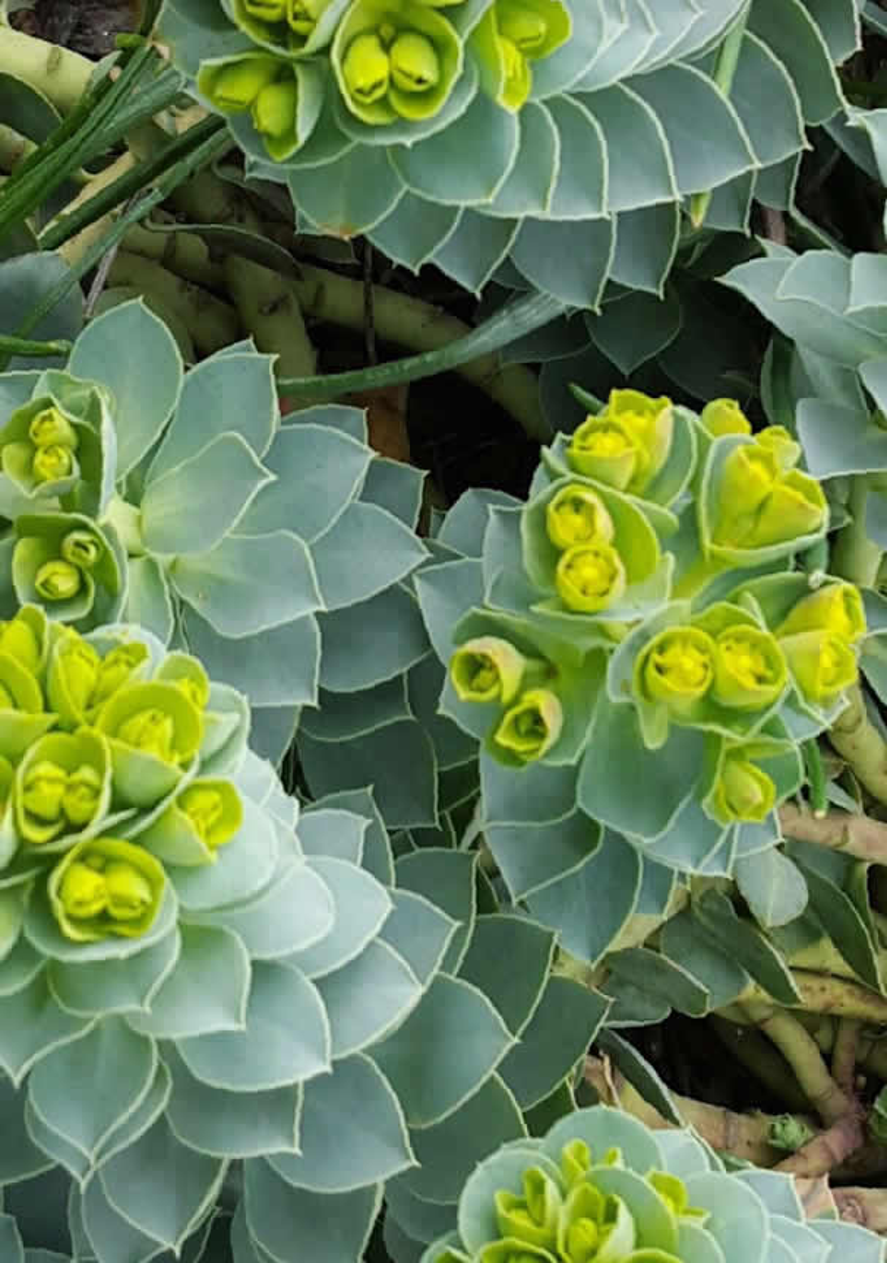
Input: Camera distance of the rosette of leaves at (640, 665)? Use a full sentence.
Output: The camera is separated from the rosette of leaves at (640, 665) by 35.7 centimeters.
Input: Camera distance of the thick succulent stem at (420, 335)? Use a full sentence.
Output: The camera is separated from the thick succulent stem at (420, 335) by 51.0 centimeters.
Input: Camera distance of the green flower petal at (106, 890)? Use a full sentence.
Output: The camera is separated from the green flower petal at (106, 890) by 32.6 centimeters.
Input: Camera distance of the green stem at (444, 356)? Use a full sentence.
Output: The camera is separated from the green stem at (444, 356) by 43.5 centimeters.
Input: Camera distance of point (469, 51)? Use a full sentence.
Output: The camera is separated from point (469, 51) by 37.1 centimeters.
